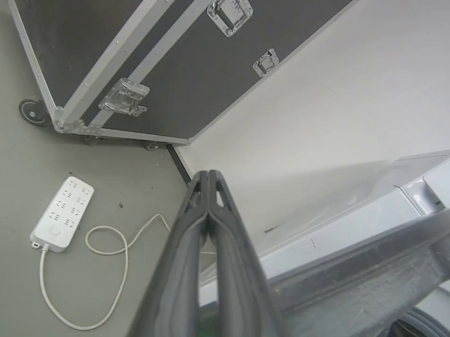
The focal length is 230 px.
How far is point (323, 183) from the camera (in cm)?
98.8
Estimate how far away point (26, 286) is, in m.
0.517
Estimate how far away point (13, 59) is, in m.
0.876
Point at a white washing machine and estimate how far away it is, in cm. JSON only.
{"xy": [321, 232], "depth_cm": 49.1}
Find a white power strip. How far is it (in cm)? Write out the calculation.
Position in the image: (53, 233)
Edge pixels: (47, 207), (77, 225)
Size in pixels = √((77 − 47)² + (225 − 207)²) = 35 px
Real size ≈ 9.5 cm
Distance = focal length × real size ÷ size in pixels = 230 × 9.5 ÷ 35 = 62.4 cm
